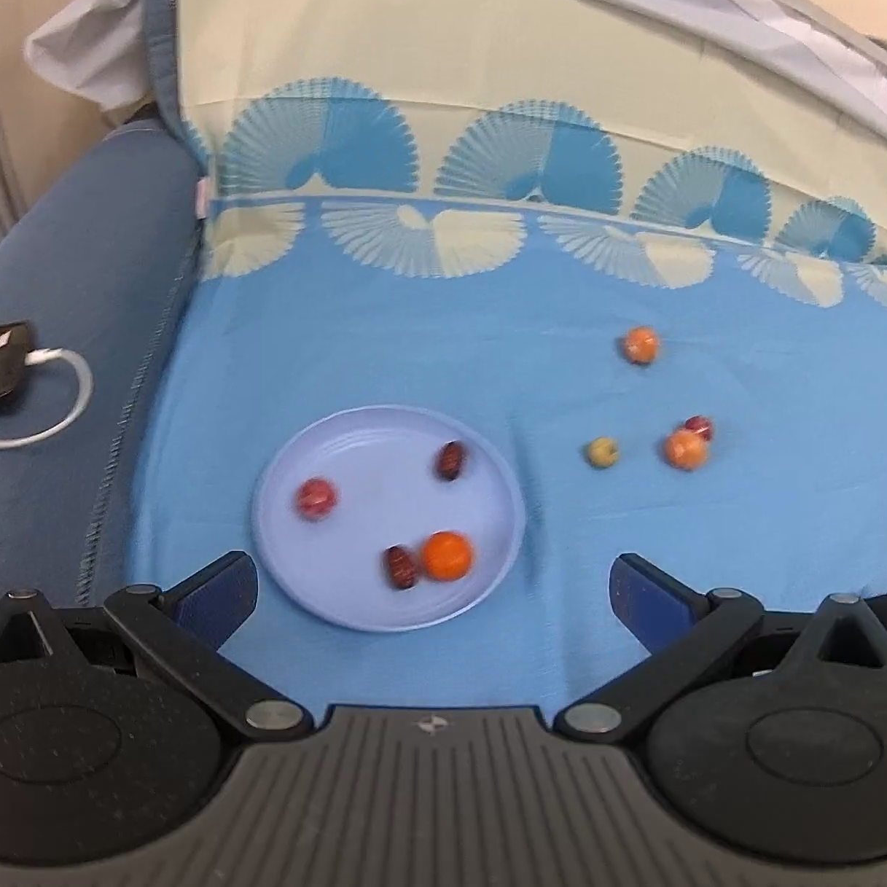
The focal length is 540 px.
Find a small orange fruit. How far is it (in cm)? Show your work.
Pixel: (446, 556)
Endpoints: (436, 533), (458, 578)
Apparent size = √((458 − 436)² + (578 − 533)²) = 50 px
True size ≈ 3.6 cm
Distance = focal length × true size ÷ apparent size = 540 × 3.6 ÷ 50 = 38.9 cm
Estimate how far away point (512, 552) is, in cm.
37.9
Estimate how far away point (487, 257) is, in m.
0.660
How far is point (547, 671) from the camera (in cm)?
34.0
